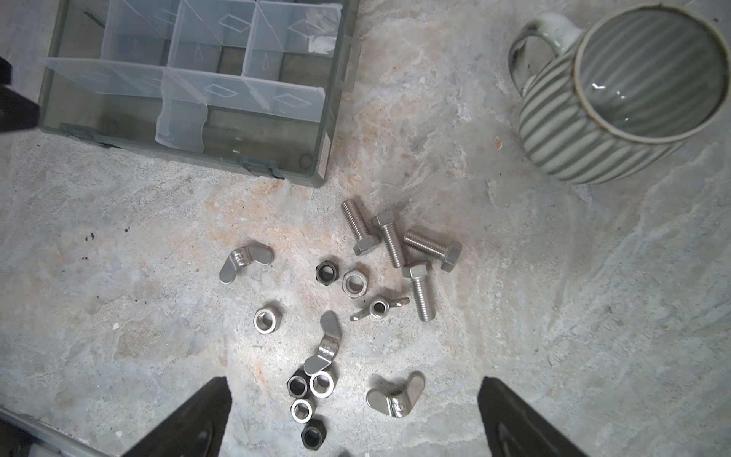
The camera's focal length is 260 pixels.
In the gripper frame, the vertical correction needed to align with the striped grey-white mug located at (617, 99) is 9.4 cm up.
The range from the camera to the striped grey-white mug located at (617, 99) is 21.2 cm.
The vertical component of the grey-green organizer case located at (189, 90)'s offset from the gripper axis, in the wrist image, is 10.2 cm up.
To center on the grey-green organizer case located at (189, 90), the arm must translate left.
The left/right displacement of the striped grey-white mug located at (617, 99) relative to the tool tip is 22.1 cm to the right.
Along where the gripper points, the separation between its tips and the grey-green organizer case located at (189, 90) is 22.8 cm.
